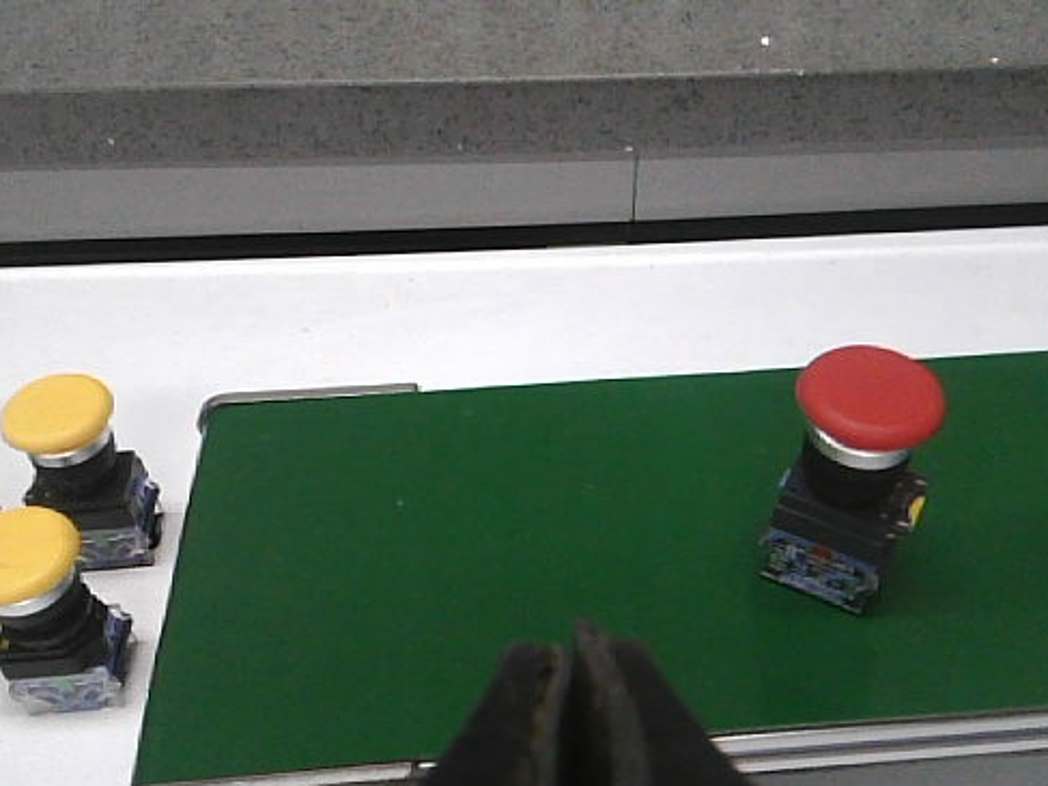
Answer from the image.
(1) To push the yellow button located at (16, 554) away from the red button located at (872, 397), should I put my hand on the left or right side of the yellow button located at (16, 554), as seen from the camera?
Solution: right
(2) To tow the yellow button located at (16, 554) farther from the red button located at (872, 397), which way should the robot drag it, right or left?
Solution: left
